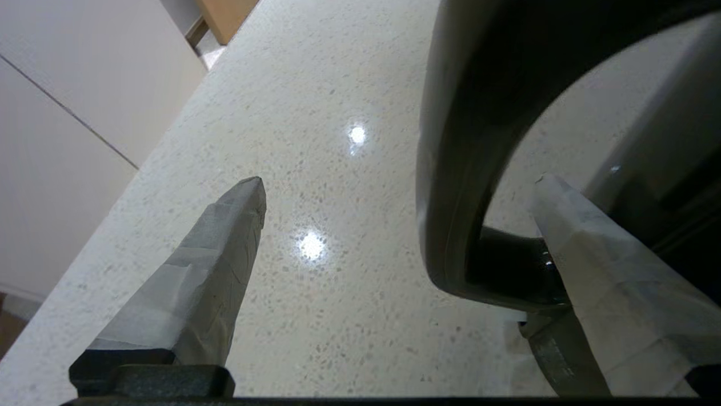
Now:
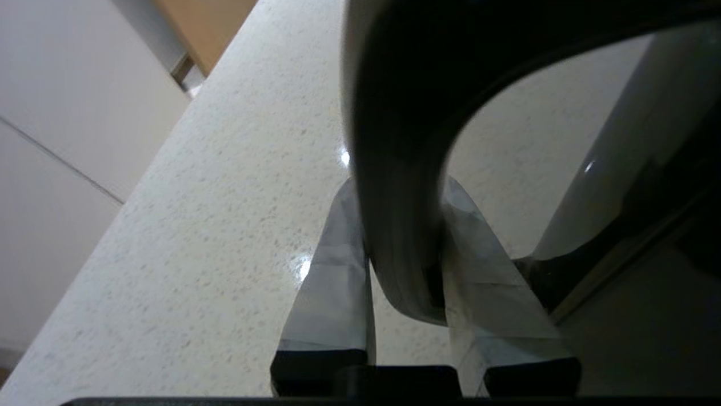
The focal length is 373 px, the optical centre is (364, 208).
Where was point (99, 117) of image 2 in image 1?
[114, 76]
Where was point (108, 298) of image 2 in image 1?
[137, 237]
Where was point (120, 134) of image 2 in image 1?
[134, 95]
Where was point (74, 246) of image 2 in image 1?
[84, 202]
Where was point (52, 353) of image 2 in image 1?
[83, 283]
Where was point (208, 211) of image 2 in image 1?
[236, 162]
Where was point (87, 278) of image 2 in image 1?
[116, 218]
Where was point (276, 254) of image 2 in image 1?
[301, 204]
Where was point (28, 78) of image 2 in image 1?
[47, 30]
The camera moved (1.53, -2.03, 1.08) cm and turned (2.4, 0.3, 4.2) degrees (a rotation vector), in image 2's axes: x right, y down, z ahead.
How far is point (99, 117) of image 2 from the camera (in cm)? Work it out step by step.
Same point in image 1: (114, 76)
Lens distortion: small
Corrected for the turn = (114, 76) rotated by (-2.4, -0.3, -4.2) degrees = (106, 111)
Disparity in x = 106 - 99 = 7 px, too small to triangulate
Depth ~ 109.7 cm
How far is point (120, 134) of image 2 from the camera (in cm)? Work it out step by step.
Same point in image 1: (134, 95)
Lens distortion: small
Corrected for the turn = (134, 95) rotated by (-2.4, -0.3, -4.2) degrees = (127, 128)
Disparity in x = 127 - 120 = 7 px, too small to triangulate
Depth ~ 116.3 cm
